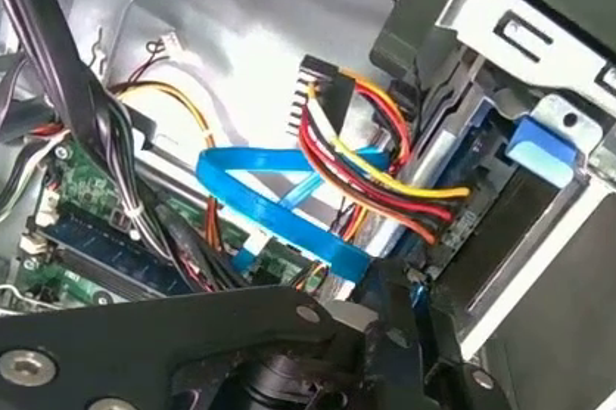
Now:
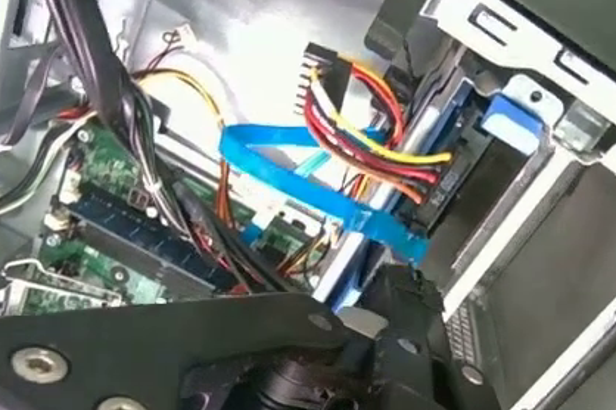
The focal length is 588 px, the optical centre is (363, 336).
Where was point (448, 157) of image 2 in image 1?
[466, 191]
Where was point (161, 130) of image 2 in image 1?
[145, 147]
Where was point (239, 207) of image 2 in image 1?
[230, 228]
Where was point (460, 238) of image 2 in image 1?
[478, 279]
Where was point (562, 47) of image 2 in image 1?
[606, 64]
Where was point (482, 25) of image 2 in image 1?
[511, 37]
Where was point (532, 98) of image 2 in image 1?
[566, 121]
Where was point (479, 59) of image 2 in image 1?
[502, 75]
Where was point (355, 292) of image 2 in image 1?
hidden
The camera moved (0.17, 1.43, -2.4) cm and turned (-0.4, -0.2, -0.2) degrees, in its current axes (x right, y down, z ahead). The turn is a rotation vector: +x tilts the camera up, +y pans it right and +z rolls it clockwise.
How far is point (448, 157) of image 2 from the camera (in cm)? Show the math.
Match in image 1: (466, 191)
Lens distortion: small
Without the rotation = (466, 191) rotated by (0.4, 0.2, 0.2) degrees = (469, 187)
Disparity in y = 187 - 157 = 30 px
Pixels from centre = 187 - 336 = -149 px
Depth = (focal length * move down - pixels from centre * move ahead) / disparity = (588 * 1.43 - (-149) * (-2.4)) / 30 = (840.84 - 357.6) / 30 = 483.24 / 30 = 16.1 cm
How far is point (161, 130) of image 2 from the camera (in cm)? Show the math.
Match in image 1: (145, 147)
Lens distortion: small
Without the rotation = (145, 147) rotated by (0.4, 0.2, 0.2) degrees = (148, 142)
Disparity in x = 148 - 161 = -13 px
Pixels from centre = 148 - 363 = -215 px
Depth = (focal length * move right - pixels from centre * move ahead) / disparity = (588 * 0.17 - (-215) * (-2.4)) / (-13) = (99.96 - 516) / (-13) = -416.04 / (-13) = 32.0 cm
